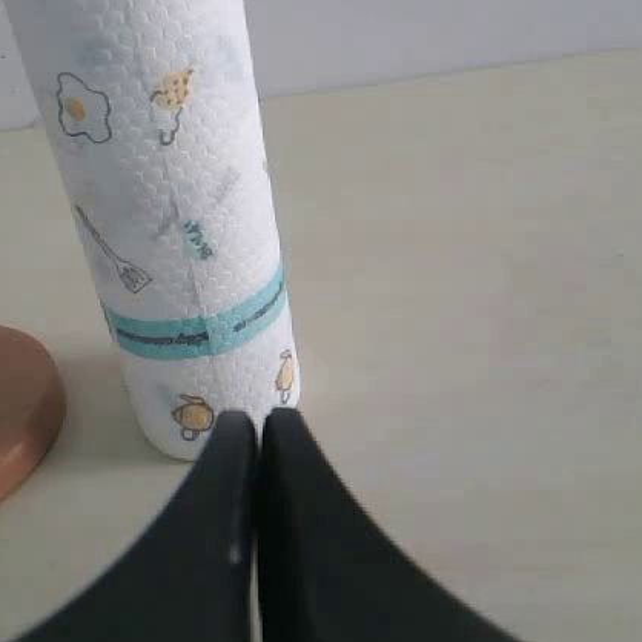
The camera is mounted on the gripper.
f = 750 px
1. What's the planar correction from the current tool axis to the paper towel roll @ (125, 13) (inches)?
left by 1.6in; up by 2.4in
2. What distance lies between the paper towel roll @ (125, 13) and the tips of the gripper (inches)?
6.4in
